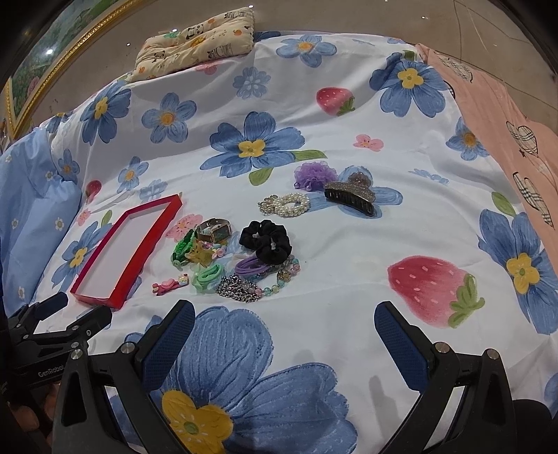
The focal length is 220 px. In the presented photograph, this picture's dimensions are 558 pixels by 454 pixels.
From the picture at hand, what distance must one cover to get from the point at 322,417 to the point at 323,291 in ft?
0.419

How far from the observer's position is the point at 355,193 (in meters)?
0.303

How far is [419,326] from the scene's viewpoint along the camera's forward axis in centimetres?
16.3

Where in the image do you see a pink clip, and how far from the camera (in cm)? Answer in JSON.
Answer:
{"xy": [169, 285], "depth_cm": 26.5}

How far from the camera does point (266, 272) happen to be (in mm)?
261

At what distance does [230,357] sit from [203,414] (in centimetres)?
6.5

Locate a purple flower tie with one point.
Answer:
(314, 175)

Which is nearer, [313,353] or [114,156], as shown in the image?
[313,353]

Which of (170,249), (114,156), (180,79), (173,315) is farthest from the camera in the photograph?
(114,156)

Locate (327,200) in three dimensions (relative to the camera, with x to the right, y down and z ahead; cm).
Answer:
(7.3, -6.5, 35.1)

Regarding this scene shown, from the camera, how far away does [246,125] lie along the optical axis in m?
0.556

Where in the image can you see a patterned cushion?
(195,38)

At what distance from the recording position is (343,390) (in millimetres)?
143

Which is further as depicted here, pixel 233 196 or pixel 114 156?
pixel 114 156

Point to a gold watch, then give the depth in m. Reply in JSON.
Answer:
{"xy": [215, 231], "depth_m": 0.312}

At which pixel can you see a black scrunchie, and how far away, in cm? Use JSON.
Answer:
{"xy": [267, 241], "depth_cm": 26.6}

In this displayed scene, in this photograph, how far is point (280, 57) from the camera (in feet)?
1.518

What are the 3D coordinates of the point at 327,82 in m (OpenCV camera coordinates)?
(0.129, -0.460, 0.498)

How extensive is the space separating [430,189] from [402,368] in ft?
1.198

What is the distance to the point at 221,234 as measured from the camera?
320mm

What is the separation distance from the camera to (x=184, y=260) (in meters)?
0.303

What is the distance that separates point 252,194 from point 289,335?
0.281 meters

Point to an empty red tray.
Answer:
(94, 292)
